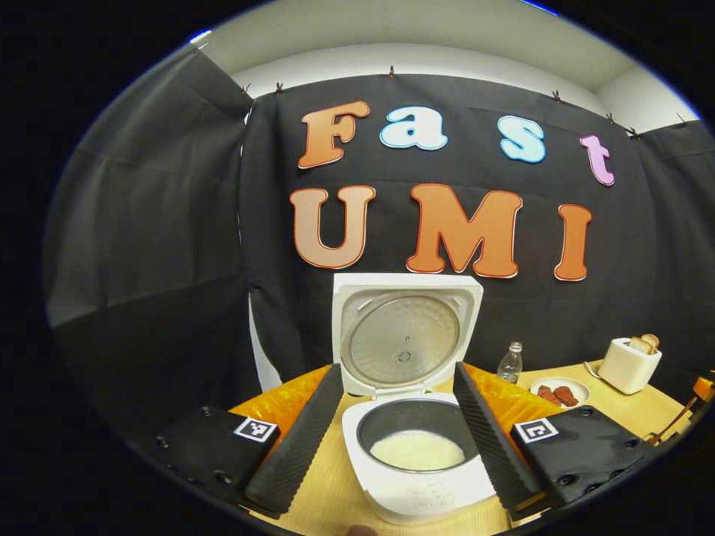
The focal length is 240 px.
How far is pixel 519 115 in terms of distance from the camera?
0.555 m

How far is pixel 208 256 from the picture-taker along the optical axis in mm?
710

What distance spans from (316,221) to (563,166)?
3.074 ft

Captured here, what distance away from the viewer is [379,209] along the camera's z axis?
748 mm

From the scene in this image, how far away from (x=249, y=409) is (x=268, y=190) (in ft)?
3.166

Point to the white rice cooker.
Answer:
[414,487]

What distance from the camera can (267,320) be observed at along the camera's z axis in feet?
3.070

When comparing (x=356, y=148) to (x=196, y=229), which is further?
(x=356, y=148)

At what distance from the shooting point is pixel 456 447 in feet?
0.953

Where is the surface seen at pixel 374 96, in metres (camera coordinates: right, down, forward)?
(0.030, -0.775, 0.712)

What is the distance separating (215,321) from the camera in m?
0.714

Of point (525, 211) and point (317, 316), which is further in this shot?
point (317, 316)

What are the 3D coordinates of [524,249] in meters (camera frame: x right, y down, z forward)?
(0.526, -0.072, 0.619)

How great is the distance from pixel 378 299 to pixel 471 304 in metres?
0.149

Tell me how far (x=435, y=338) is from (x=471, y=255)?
1.418 ft

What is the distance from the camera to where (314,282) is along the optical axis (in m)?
0.877

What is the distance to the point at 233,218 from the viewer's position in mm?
850

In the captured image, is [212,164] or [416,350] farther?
[212,164]
